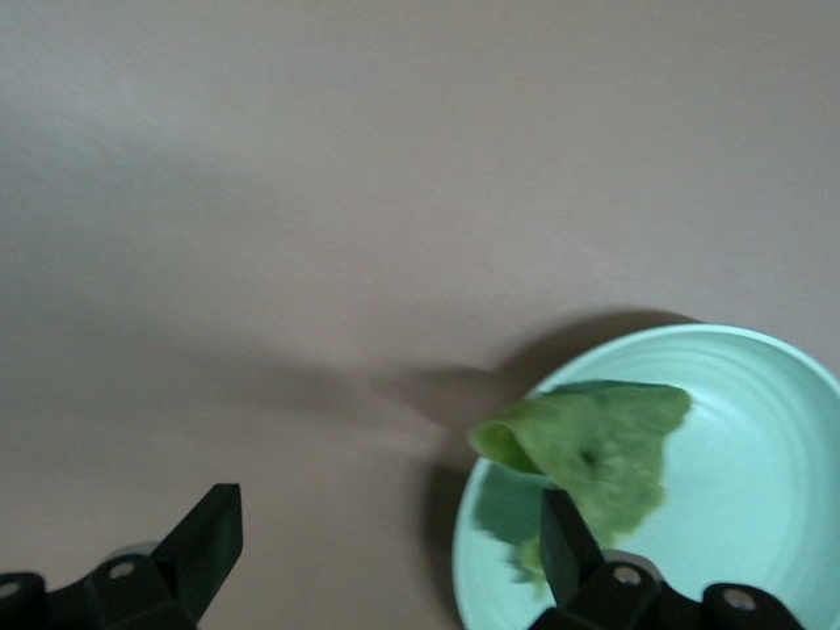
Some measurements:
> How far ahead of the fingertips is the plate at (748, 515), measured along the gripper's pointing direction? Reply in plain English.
Moving straight along its axis, the tool tip reaches the level of the plate at (748, 515) after 7.0 centimetres.
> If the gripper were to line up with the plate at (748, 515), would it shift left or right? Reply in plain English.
Aligning the TCP with the plate at (748, 515) requires a shift to the right.
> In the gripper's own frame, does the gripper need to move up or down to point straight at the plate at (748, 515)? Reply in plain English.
In the gripper's frame, pointing straight at the plate at (748, 515) requires the gripper to move down.
